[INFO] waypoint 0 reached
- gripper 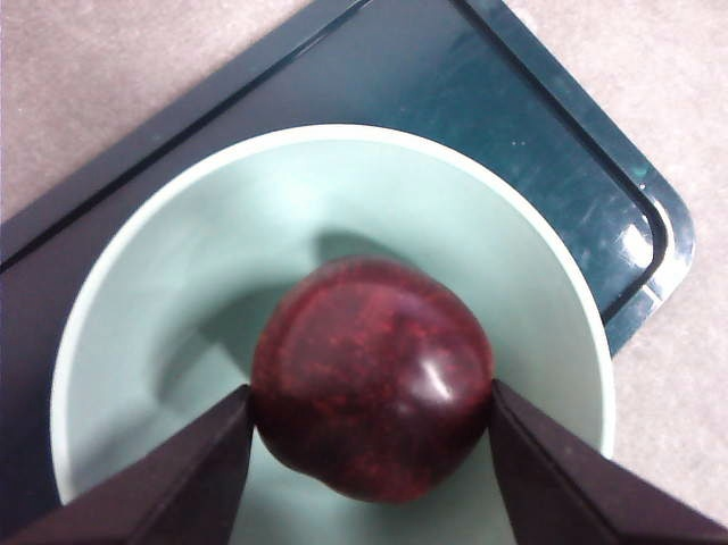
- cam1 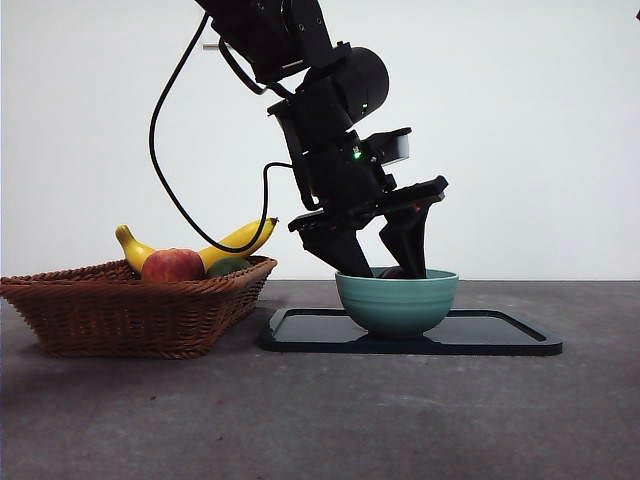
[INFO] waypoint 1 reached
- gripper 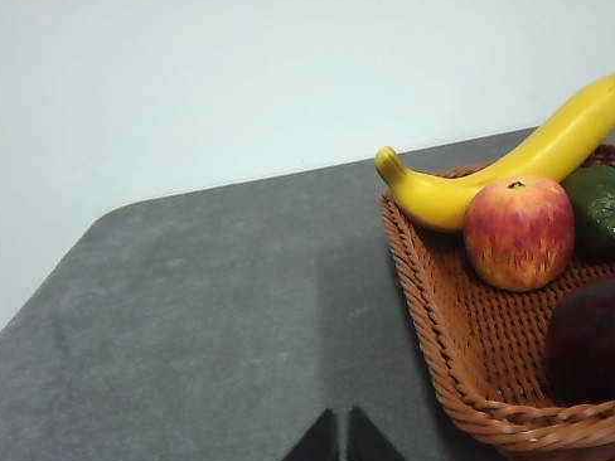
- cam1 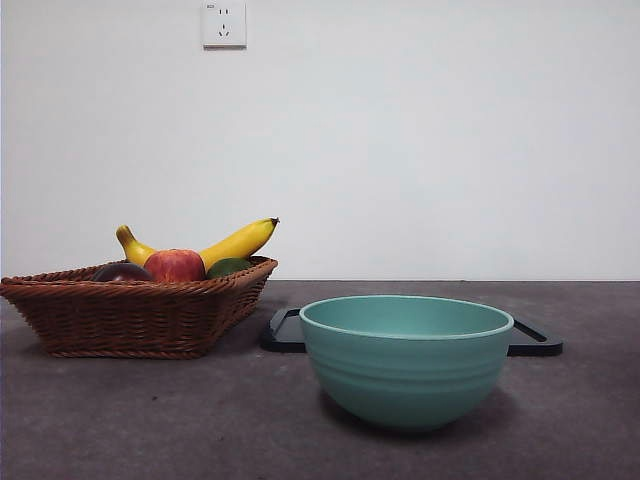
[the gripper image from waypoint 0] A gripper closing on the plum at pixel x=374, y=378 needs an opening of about 5.4 centimeters.
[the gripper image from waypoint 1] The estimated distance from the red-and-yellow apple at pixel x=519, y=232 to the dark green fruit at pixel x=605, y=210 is 6.6 centimeters.
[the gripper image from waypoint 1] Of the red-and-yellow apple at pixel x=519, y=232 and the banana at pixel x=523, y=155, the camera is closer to the red-and-yellow apple.
